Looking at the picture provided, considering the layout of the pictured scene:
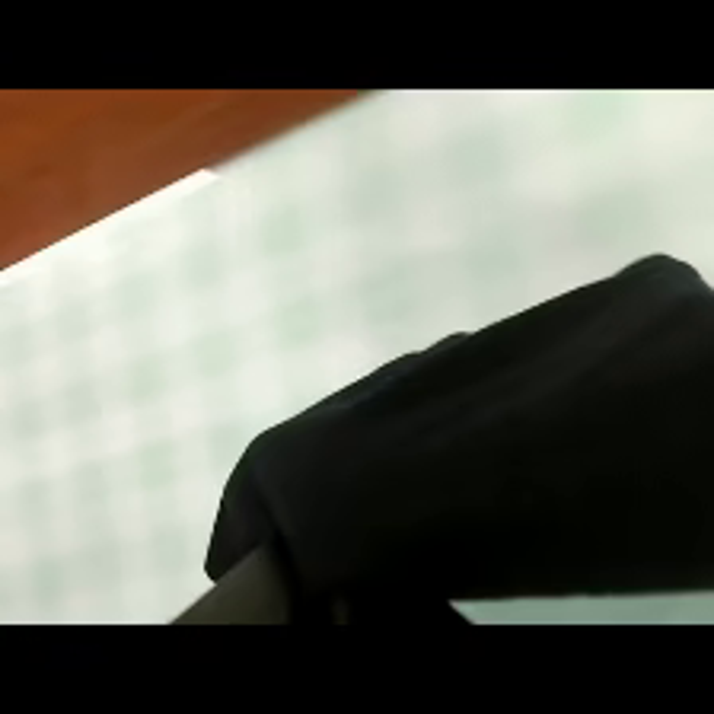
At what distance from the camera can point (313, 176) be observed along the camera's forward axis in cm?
54.5

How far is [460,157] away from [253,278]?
6.97 inches

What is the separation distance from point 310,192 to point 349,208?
3.5 cm

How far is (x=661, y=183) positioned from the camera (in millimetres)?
437

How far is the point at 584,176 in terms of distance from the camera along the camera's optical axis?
0.457 meters

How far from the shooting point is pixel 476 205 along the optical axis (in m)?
0.487

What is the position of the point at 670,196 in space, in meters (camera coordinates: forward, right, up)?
(0.435, 0.214, 0.119)

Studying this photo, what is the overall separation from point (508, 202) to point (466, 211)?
0.090ft

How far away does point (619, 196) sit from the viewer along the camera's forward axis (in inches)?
17.62

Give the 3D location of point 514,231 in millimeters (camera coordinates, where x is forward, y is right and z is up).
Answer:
(475, 133, 108)

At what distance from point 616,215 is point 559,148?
58 millimetres

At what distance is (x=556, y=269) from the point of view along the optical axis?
463 millimetres

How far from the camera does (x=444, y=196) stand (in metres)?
0.498

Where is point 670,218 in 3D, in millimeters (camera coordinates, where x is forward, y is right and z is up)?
(434, 213, 106)

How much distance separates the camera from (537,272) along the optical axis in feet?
1.535

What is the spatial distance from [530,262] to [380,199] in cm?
11.8

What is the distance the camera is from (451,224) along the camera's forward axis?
495 mm

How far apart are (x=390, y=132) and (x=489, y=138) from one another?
0.236 feet
